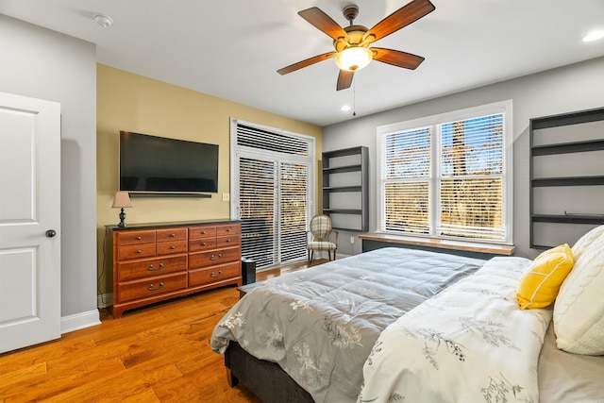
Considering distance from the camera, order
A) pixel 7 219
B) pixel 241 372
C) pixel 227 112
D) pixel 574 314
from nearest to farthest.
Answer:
1. pixel 574 314
2. pixel 241 372
3. pixel 7 219
4. pixel 227 112

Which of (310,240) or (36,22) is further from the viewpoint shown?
(310,240)

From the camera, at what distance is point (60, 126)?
8.07 ft

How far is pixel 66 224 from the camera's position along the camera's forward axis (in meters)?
2.54

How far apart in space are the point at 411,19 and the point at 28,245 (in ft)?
11.1

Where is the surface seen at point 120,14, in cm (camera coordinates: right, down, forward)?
(-151, -155, 227)

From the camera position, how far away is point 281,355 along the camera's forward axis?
1.37 metres

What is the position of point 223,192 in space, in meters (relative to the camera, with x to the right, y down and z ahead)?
(-1.20, -0.14, 4.14)

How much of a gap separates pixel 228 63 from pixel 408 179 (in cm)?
317

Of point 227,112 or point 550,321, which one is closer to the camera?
point 550,321

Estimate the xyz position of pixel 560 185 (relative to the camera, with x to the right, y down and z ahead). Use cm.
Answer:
(297, -18, 314)

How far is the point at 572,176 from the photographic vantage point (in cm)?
304

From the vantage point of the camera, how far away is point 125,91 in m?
3.24

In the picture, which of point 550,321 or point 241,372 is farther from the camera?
point 241,372

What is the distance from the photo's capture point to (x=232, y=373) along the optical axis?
5.67 ft

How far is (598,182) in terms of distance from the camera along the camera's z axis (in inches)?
114

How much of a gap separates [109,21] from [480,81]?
4150 millimetres

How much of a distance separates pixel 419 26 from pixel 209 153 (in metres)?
2.87

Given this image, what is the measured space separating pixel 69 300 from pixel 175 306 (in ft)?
3.14

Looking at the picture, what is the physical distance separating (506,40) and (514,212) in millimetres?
2032

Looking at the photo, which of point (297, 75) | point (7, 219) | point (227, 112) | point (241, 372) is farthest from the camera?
point (227, 112)

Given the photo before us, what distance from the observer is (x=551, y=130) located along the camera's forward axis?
318 cm

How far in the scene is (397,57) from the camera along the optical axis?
7.34 ft
